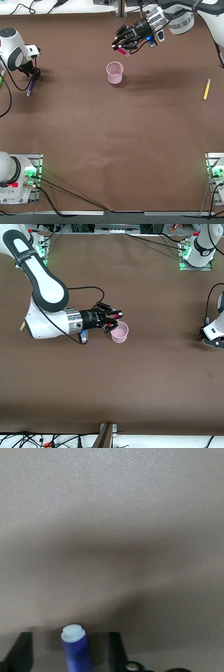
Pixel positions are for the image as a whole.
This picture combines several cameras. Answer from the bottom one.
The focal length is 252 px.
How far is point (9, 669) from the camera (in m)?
0.120
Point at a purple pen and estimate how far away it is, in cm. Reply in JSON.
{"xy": [77, 662], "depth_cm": 14.9}
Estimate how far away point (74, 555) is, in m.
0.148
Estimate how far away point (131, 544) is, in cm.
14.4
